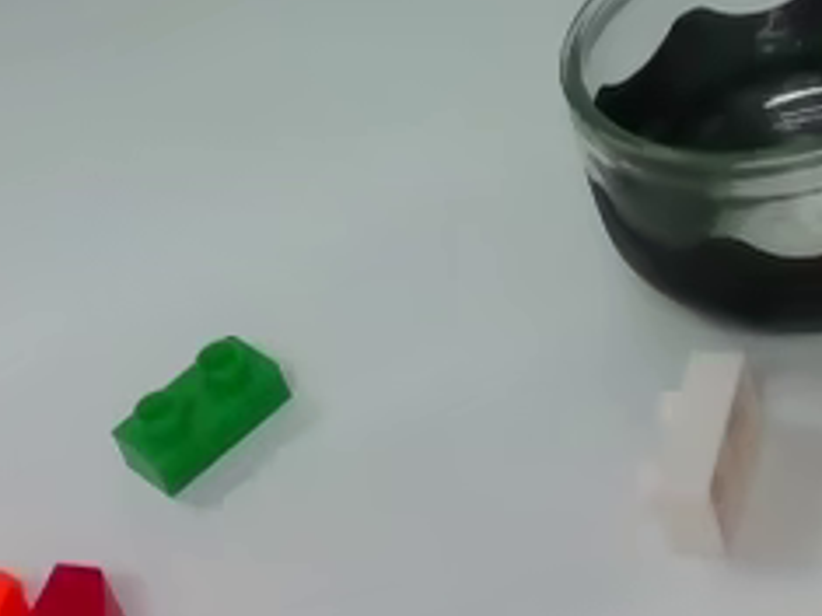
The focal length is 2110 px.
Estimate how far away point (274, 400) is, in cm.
40.3
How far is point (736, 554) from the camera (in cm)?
34.5
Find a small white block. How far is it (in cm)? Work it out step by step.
Position in the image: (711, 421)
Edge pixels: (693, 555), (719, 353)
Size in pixels = √((719 − 693)² + (555 − 353)²) = 204 px
Real size ≈ 3.4 cm
Depth = focal length × real size ÷ size in pixels = 2110 × 3.4 ÷ 204 = 35.2 cm
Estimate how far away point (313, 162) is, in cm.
46.3
